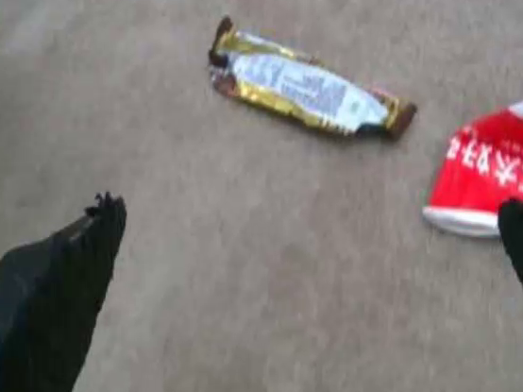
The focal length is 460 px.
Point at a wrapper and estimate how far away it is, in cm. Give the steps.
Position in the image: (309, 91)
Edge pixels: (209, 48), (398, 136)
Size in pixels = √((398 - 209)² + (136 - 48)²) = 208 px
Real size ≈ 19.5 cm
Depth = focal length × real size / size in pixels = 460 × 19.5 / 208 = 43.1 cm
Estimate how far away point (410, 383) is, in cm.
28.0
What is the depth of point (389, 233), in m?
0.336
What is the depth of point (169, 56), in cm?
46.6
